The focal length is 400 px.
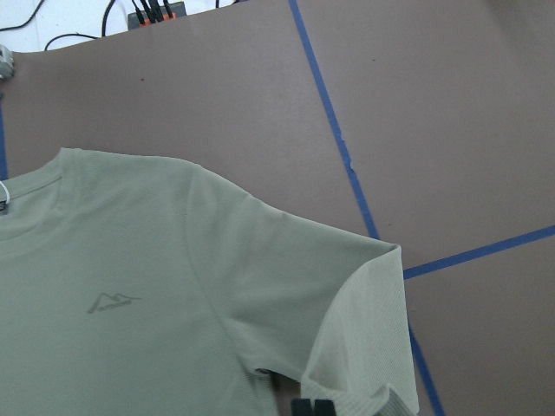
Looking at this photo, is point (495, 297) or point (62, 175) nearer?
point (495, 297)

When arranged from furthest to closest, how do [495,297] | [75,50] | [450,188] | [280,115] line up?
[75,50]
[280,115]
[450,188]
[495,297]

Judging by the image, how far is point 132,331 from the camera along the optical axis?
42.4 centimetres

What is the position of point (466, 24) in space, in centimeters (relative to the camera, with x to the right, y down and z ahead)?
(24.6, -23.9, 52.5)

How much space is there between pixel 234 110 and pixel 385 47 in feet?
0.698

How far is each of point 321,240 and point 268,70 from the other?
230 mm

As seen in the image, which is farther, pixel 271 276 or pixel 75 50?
pixel 75 50

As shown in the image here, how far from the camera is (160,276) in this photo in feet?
1.450

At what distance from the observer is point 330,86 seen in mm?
505

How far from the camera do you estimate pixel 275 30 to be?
531 millimetres

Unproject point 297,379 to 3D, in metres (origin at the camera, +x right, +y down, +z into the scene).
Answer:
(0.019, 0.175, 0.408)

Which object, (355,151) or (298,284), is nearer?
(298,284)

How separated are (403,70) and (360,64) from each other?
0.055 m

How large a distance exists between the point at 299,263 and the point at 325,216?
0.202ft

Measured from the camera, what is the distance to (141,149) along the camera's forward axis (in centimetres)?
48.8

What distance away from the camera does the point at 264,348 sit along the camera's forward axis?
41.8 centimetres

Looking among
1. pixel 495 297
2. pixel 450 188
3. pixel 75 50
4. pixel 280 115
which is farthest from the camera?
pixel 75 50

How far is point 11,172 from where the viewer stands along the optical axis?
1.584 ft

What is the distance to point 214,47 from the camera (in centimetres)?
52.6

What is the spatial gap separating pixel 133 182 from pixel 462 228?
382mm

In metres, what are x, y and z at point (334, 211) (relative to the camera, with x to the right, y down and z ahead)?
(0.064, 0.006, 0.459)

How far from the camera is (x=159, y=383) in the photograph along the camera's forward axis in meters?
0.405

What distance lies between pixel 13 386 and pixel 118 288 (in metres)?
0.140
